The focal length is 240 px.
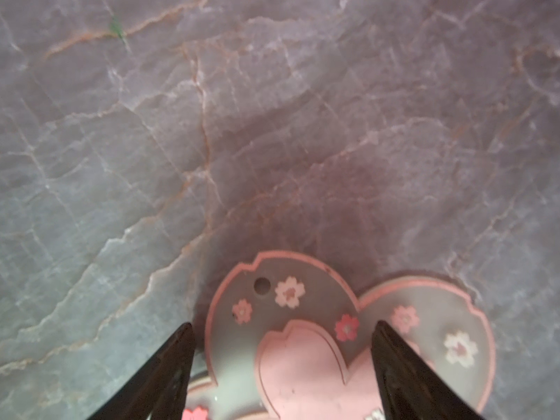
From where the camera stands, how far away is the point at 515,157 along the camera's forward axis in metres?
0.10

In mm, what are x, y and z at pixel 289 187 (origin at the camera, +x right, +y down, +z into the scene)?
(4, -9, 99)

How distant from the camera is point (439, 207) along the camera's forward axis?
0.10m

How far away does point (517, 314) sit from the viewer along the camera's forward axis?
10.4 centimetres

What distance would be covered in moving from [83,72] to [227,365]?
128 millimetres

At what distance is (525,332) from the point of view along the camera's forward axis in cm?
10.5

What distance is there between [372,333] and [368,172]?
0.211ft

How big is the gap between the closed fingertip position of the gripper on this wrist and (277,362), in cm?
1.3

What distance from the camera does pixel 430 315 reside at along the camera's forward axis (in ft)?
0.34

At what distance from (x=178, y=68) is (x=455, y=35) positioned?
11.9 centimetres

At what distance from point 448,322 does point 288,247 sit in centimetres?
7.6

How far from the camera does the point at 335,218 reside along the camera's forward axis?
100mm

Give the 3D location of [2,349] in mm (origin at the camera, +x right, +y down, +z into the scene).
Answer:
(-112, 53, 97)

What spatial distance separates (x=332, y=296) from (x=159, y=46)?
122mm

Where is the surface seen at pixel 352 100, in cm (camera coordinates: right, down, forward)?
(3.1, -4.4, 9.9)

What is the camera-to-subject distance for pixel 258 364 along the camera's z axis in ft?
0.33

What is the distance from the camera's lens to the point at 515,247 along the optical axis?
10.4 centimetres

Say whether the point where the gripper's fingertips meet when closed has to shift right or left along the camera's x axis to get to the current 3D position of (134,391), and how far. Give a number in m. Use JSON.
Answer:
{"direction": "left", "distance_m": 0.038}

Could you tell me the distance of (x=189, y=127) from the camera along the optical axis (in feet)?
0.32

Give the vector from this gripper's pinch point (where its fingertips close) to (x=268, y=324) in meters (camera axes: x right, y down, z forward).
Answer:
(-0.004, -0.003, 0.005)

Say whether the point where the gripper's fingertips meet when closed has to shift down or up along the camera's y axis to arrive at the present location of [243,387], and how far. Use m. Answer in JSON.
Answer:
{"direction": "down", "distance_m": 0.022}
